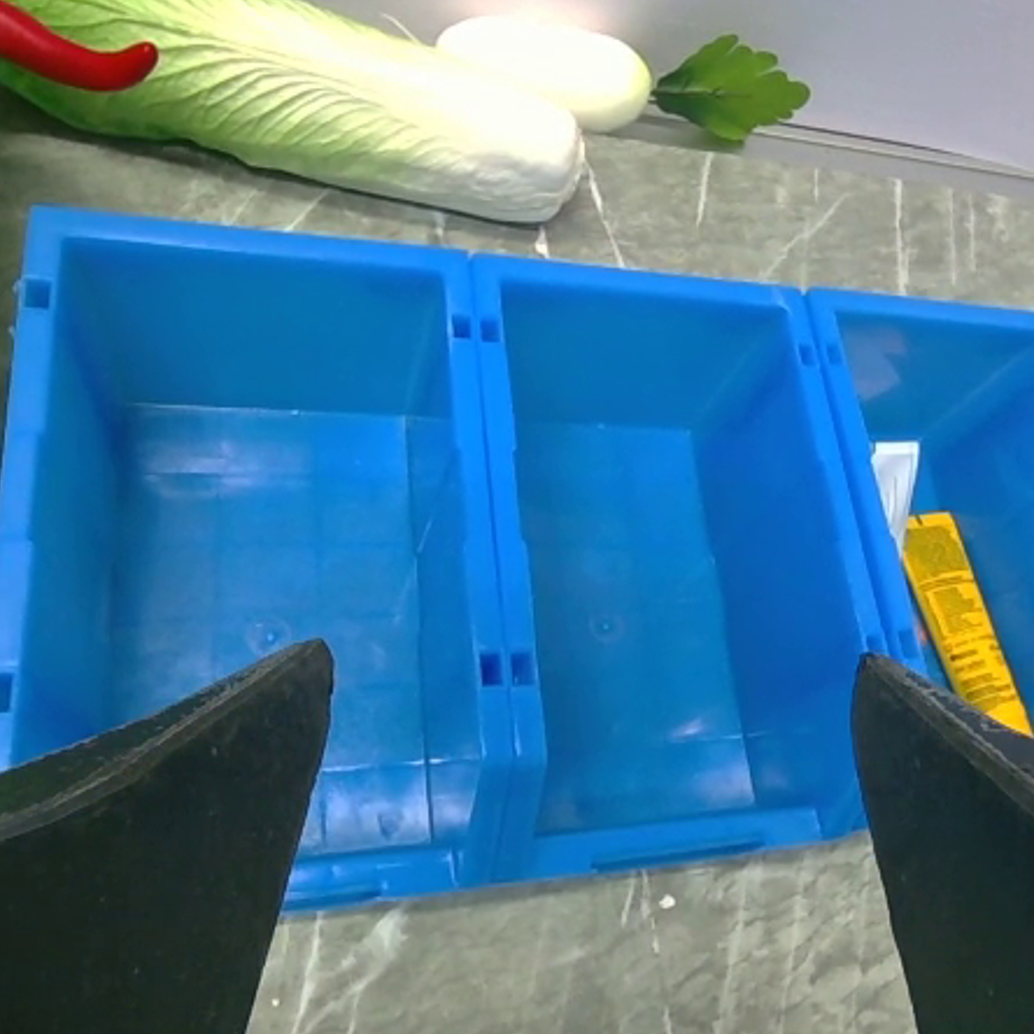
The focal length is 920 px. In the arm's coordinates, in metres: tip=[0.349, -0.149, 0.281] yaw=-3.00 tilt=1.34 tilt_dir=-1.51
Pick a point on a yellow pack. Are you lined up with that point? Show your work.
Yellow pack: pixel (937, 562)
Where the gripper would land if lowered straight down: (412, 847)
Offset right in the image ~ 0.273 m
Offset up in the image ~ 0.175 m
Image right, in the arm's axes = (cos(yaw), sin(yaw)) = (cos(-3.00), sin(-3.00)) = (-0.990, -0.141)
Image up, in the arm's axes = (-sin(yaw), cos(yaw)) = (0.141, -0.990)
Move = offset right * image right + offset up * image up = 0.273 * (-0.990, -0.141) + 0.175 * (0.141, -0.990) = (-0.246, -0.212) m
New position = tip + move = (0.349, -0.149) + (-0.246, -0.212) = (0.103, -0.361) m
Distance to move = sqrt((-0.246)**2 + (-0.212)**2) = 0.325 m
Lined up (within 0.02 m)? 0.325 >= 0.02, so no
